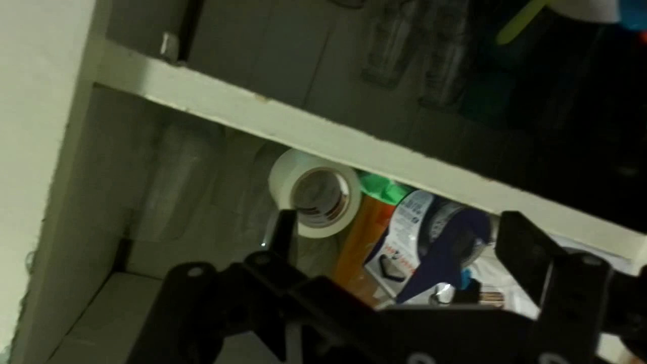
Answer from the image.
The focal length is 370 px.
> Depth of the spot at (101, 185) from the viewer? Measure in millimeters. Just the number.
263
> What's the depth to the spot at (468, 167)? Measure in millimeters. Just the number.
575
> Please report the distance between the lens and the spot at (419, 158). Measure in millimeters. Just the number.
233
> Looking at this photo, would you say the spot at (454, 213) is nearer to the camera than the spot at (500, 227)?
No
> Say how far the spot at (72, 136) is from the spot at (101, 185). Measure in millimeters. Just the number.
100
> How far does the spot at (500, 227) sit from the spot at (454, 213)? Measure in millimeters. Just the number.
108
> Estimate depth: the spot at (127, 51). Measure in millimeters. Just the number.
183
